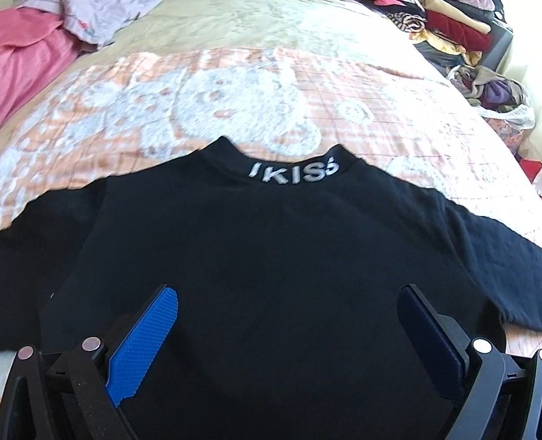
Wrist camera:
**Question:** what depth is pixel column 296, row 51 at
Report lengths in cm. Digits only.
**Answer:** 48.9

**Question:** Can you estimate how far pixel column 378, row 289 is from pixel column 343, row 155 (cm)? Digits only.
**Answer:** 14.9

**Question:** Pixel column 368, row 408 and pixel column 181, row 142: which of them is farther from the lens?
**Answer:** pixel column 181, row 142

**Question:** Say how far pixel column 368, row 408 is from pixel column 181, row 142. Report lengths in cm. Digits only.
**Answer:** 31.9

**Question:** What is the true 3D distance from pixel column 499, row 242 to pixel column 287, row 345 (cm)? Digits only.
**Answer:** 28.4

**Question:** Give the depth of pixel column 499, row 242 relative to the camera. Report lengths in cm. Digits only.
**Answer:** 24.5

